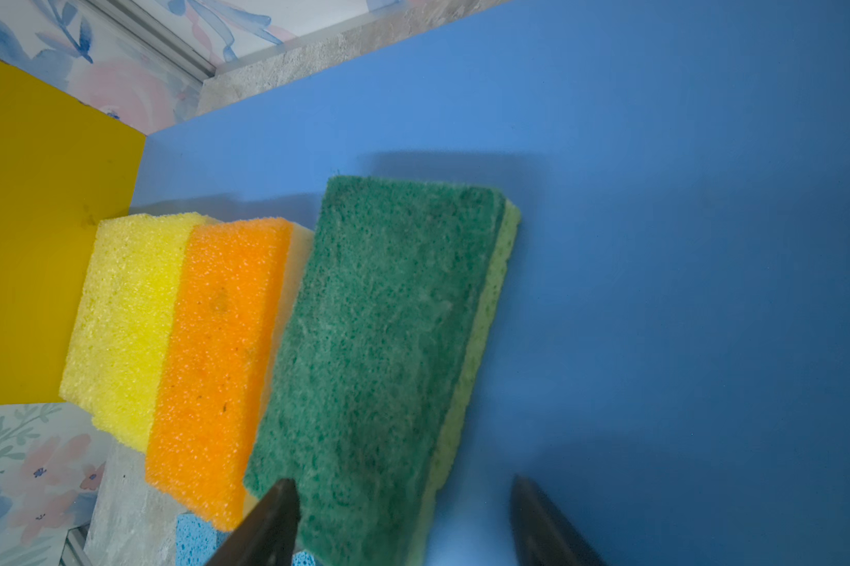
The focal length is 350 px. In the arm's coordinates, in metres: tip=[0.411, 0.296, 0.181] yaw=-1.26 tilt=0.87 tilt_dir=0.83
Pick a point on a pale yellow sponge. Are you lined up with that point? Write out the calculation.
Pale yellow sponge: pixel (114, 365)
Spot straight below the gripper: (399, 497)
Error right in the picture ~ -0.190 m
Error up in the picture ~ 0.043 m
Picture right, in the arm's axes = (cos(yaw), sin(yaw)) = (cos(-1.26), sin(-1.26)) = (0.306, -0.952)
Picture up, in the arm's axes = (-sin(yaw), cos(yaw)) = (0.952, 0.306)
Move = error right * picture right + error up * picture up = -0.190 * (0.306, -0.952) + 0.043 * (0.952, 0.306) = (-0.017, 0.194) m
Target = tip + move = (0.411, 0.296) + (-0.017, 0.194) = (0.394, 0.490) m
Length of the move = sqrt((-0.017)**2 + 0.194**2) = 0.195 m
Lined up (within 0.02 m)? 0.195 >= 0.02, so no
